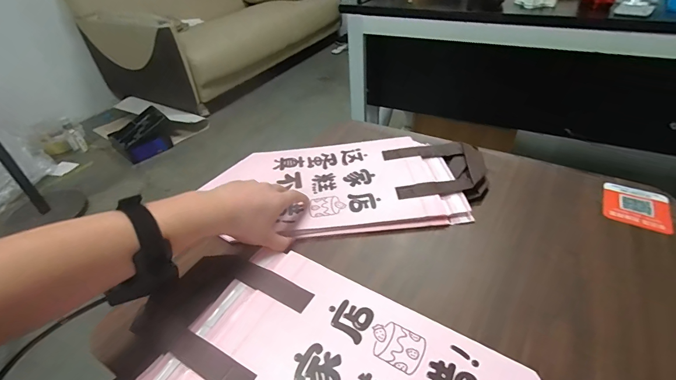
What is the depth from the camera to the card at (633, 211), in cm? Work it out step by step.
Edges: (602, 198), (671, 216)
Physical size across the view ≈ 10.5 cm
Apparent size = √((671 - 602)² + (216 - 198)²) = 71 px
Focal length ≈ 350 px
Depth = focal length × physical size / apparent size = 350 × 10.5 / 71 = 51.8 cm
